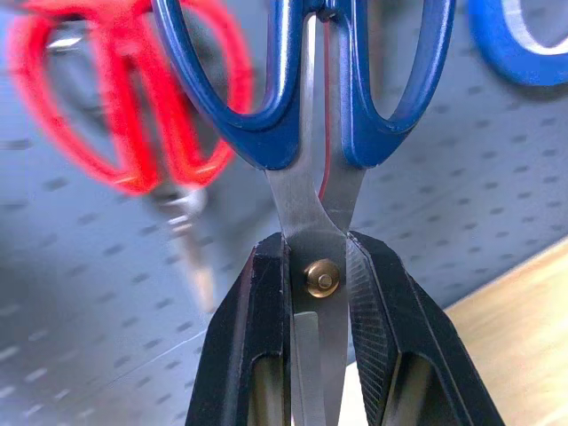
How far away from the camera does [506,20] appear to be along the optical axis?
0.662ft

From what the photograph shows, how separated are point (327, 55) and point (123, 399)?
26.4 centimetres

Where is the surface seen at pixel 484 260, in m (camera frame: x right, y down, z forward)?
(0.165, 0.038, 0.285)

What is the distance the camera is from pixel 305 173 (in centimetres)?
8.6

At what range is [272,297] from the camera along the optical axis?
6.9cm

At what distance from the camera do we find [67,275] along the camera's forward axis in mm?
196

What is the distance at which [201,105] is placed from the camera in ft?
0.238

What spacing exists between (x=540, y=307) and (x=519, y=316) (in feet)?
0.052

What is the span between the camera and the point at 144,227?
193 mm

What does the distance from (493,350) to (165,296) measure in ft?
0.768

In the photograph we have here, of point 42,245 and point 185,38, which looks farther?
point 42,245

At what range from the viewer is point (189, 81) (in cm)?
7.1

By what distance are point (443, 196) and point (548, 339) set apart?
0.125 meters

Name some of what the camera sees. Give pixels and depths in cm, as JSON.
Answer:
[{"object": "pivot", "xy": [320, 277], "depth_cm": 9.4}]

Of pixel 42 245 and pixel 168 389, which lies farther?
pixel 168 389

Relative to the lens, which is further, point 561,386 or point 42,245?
point 561,386

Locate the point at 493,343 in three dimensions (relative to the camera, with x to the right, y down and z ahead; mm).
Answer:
(154, 95, 254)

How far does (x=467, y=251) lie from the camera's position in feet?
0.907
